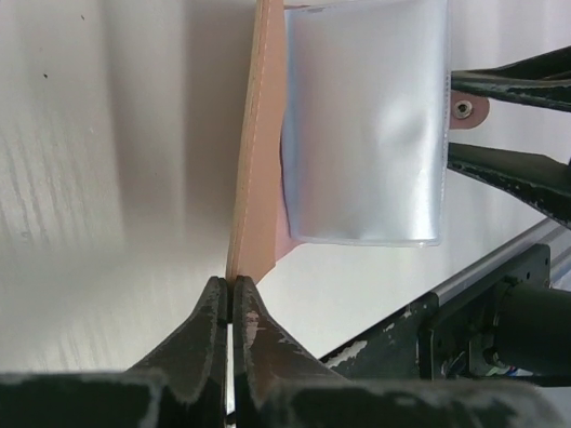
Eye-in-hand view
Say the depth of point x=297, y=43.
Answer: Approximately 185 mm.
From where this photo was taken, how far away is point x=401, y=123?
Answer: Roughly 186 mm from the viewpoint.
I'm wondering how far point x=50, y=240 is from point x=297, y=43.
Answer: I get 117 mm.
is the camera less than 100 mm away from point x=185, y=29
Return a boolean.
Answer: False
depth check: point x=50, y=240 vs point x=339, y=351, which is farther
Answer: Point x=339, y=351.
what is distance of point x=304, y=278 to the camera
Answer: 226 mm, roughly.
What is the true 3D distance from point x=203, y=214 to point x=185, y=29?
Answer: roughly 69 mm
